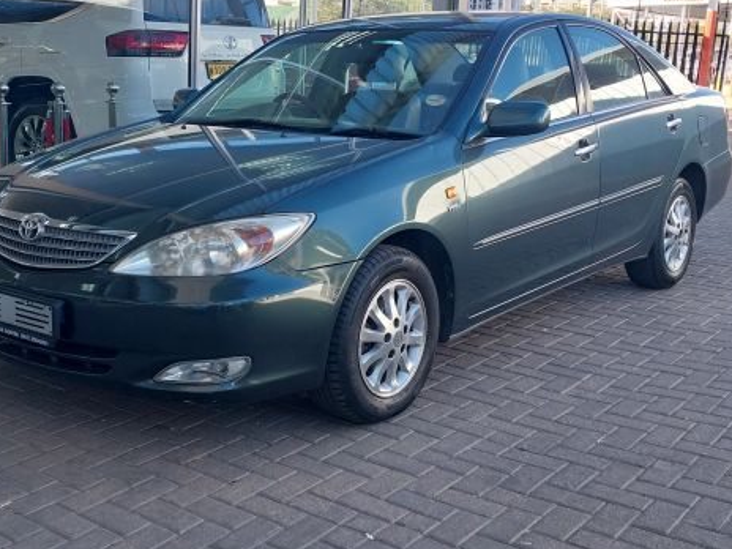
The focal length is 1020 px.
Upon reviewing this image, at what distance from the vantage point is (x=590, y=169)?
17.4 feet

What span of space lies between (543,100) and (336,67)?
3.37ft

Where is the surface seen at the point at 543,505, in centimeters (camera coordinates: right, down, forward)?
(60, 78, 353)

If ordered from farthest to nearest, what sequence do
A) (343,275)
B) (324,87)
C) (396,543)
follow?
(324,87) → (343,275) → (396,543)

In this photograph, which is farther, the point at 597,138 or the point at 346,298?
the point at 597,138

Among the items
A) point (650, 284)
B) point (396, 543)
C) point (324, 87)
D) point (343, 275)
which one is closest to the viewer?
point (396, 543)

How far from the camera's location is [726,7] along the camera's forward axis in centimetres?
4190

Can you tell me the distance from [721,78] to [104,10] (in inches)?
619

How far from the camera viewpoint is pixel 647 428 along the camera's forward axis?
4250mm

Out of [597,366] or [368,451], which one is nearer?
[368,451]

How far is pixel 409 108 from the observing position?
463 cm

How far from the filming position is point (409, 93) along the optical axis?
4.71 m

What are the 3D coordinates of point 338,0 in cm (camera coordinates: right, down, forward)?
(-26, -257, 950)

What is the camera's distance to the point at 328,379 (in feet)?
12.8

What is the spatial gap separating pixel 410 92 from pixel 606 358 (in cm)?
165

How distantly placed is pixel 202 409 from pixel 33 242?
0.99 m

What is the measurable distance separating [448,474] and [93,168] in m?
1.90

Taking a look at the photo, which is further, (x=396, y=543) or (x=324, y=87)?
(x=324, y=87)

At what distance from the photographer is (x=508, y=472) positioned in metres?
3.79

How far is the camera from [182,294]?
3559 millimetres

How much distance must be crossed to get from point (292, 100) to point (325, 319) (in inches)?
61.5

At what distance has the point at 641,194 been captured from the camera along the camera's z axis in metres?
5.87

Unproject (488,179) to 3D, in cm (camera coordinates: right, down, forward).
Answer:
(54, -43, 456)
